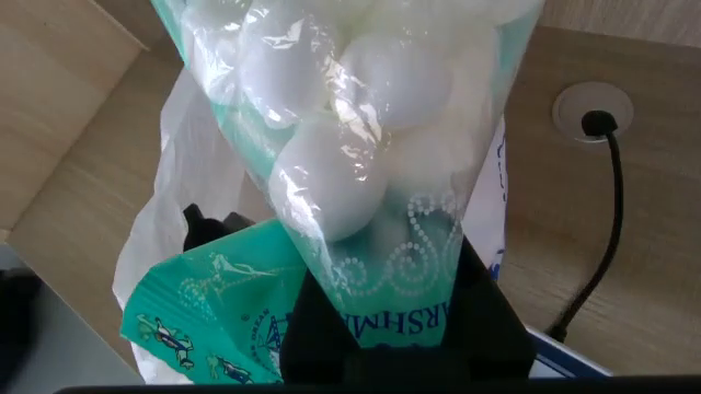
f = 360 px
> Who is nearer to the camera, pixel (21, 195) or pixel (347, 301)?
pixel (347, 301)
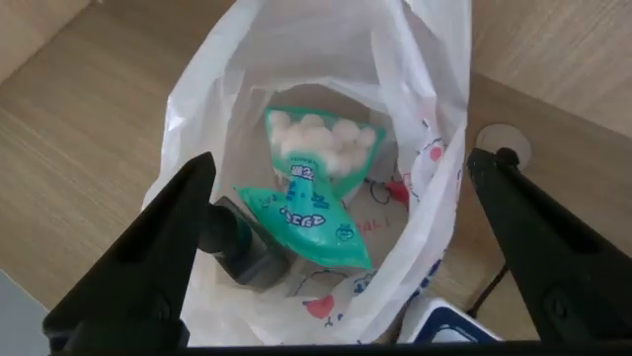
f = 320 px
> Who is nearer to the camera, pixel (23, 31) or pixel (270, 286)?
pixel (270, 286)
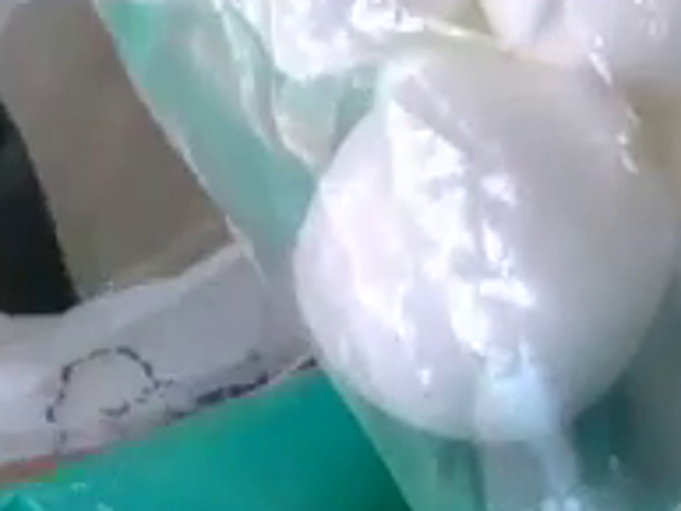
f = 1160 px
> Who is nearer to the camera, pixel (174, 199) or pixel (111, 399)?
pixel (111, 399)
